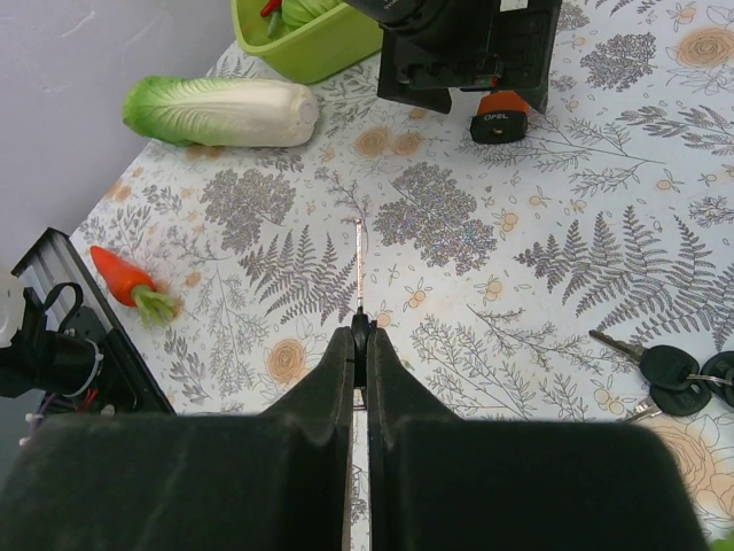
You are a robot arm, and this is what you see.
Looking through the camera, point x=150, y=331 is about 50.3cm away.
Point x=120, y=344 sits 51.2cm from the camera.
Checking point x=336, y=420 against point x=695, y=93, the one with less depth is point x=336, y=420.
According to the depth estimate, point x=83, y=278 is 61.2cm from the camera.
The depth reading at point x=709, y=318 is 27.7cm.
